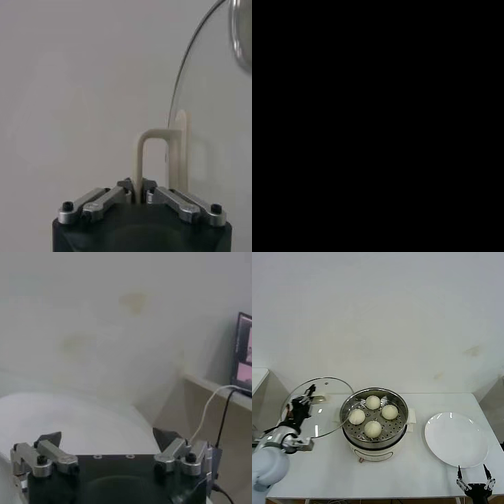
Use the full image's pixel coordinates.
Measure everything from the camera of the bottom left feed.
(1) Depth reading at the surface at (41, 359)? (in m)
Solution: 0.667 m.
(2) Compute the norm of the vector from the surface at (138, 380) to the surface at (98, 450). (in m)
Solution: 0.404 m.
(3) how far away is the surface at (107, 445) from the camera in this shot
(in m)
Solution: 0.425 m.
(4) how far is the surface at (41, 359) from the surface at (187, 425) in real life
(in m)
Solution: 0.566 m.
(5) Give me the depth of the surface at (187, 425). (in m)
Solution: 0.856 m.
